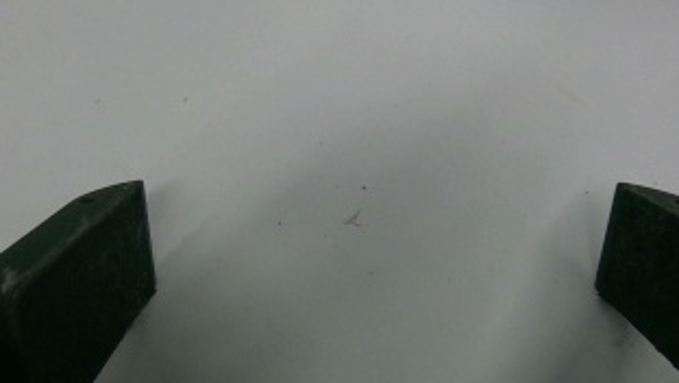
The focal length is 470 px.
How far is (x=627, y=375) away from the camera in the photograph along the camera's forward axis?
0.308 feet

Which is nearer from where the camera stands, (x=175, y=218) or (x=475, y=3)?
(x=175, y=218)

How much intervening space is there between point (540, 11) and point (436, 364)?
0.326ft

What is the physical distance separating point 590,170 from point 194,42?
106mm

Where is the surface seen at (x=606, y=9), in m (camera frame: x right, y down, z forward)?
(0.076, -0.052, 0.131)

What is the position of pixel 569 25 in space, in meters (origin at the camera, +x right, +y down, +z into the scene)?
(0.064, -0.046, 0.129)

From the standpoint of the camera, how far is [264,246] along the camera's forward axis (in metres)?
0.10

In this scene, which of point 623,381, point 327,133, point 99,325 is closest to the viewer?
point 99,325

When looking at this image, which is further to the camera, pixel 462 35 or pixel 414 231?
pixel 462 35

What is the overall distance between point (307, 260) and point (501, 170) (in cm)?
5.0

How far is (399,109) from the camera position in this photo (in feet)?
0.39

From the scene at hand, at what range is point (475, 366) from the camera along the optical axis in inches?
3.72

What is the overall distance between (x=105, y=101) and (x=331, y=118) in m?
0.06

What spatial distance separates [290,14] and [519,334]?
9.9 cm

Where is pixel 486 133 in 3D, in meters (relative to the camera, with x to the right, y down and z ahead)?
(0.036, -0.014, 0.115)

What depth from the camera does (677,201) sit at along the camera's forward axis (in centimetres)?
7.6

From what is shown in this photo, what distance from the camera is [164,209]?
106 mm

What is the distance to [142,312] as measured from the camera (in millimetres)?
98

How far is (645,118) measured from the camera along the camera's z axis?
0.385ft

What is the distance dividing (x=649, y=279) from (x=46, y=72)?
0.14 metres

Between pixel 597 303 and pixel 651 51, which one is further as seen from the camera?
pixel 651 51

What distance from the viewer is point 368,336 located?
0.317ft

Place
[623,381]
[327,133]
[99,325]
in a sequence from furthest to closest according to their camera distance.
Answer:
[327,133] > [623,381] > [99,325]
